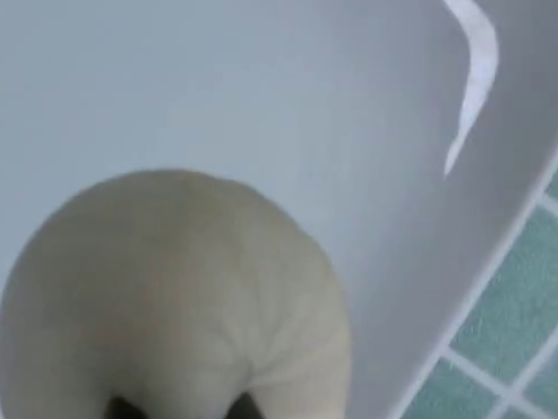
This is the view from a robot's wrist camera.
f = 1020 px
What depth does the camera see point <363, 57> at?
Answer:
Approx. 22.5 cm.
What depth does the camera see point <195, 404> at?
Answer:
Approx. 11.0 cm.
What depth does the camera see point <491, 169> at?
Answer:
Approx. 23.4 cm.
